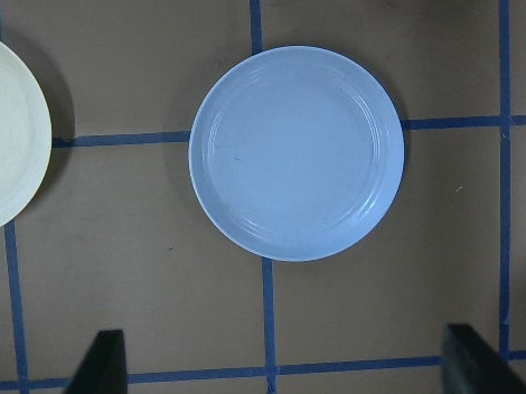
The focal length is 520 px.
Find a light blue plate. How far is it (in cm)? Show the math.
Position in the image: (298, 139)
Edge pixels: (189, 153), (403, 153)
Apparent span = 403 - 189 = 214 px
True span ≈ 20.0 cm
Distance = focal length · true span / apparent span = 520 · 20.0 / 214 = 48.6 cm
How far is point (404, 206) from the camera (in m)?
0.51
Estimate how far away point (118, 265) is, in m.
0.51
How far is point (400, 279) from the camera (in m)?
0.52
